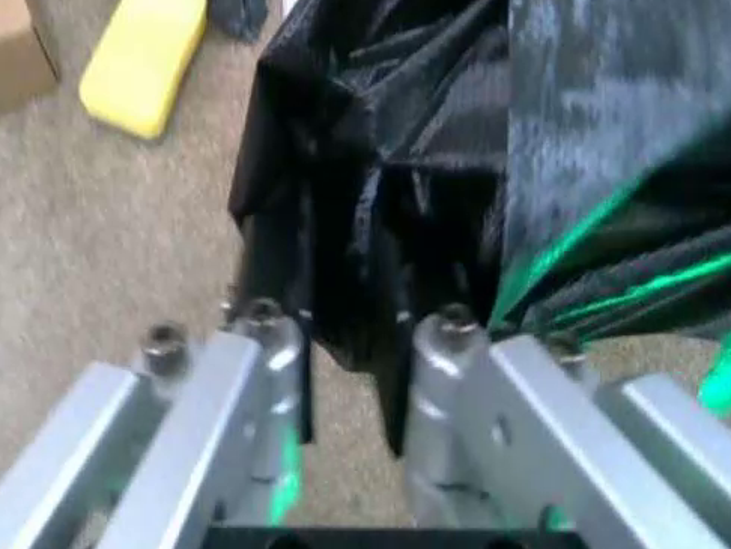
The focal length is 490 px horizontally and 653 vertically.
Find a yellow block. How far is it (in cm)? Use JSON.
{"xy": [130, 83], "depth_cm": 43.6}
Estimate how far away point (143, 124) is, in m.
0.435
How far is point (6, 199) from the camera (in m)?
0.419
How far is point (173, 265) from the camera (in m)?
0.412
